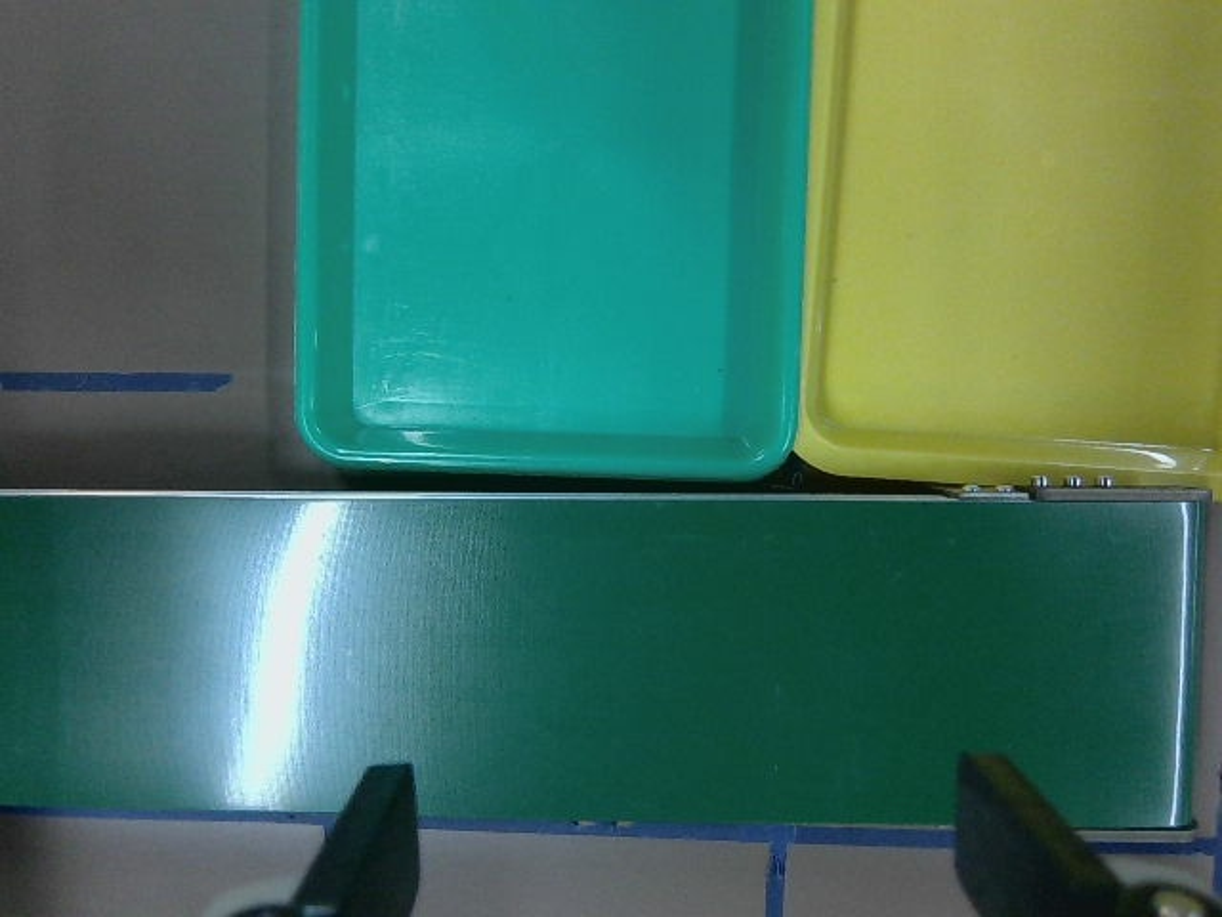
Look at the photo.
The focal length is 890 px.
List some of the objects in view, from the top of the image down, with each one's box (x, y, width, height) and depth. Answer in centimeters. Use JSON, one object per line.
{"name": "teal plastic tray", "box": [298, 0, 513, 480], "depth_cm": 45.9}
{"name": "yellow plastic tray", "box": [796, 0, 426, 491], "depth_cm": 45.3}

